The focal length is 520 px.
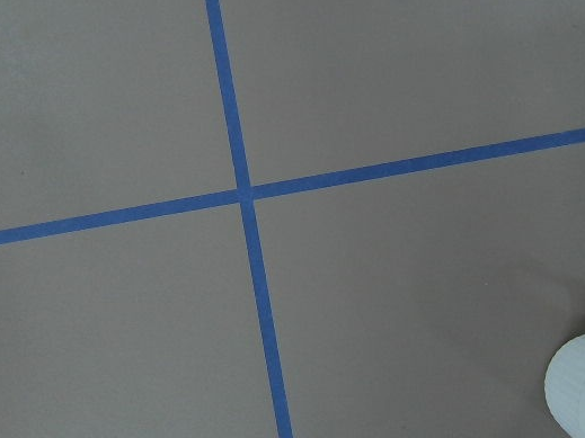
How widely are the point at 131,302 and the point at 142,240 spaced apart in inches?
1.76

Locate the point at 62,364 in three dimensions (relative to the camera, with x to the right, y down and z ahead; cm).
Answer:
(-16.3, 10.3, 38.4)

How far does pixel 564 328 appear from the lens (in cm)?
36.2

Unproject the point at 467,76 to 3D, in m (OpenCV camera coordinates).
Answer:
(0.125, -0.103, 0.368)

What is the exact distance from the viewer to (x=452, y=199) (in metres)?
0.368

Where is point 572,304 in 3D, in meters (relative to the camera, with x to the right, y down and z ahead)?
(0.197, 0.060, 0.361)

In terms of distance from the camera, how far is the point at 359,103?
14.68 inches

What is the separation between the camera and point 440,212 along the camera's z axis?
1.208 feet

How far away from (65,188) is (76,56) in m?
0.096

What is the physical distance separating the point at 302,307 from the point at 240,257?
57 mm

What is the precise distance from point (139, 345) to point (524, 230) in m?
0.285

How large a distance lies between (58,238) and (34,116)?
0.090 m

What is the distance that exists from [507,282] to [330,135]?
0.163m

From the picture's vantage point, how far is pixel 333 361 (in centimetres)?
37.2

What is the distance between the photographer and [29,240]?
15.21 inches

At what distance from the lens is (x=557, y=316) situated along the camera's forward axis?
0.362 m

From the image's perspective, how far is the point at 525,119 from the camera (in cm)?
36.5

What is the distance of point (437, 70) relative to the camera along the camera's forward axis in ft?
1.212
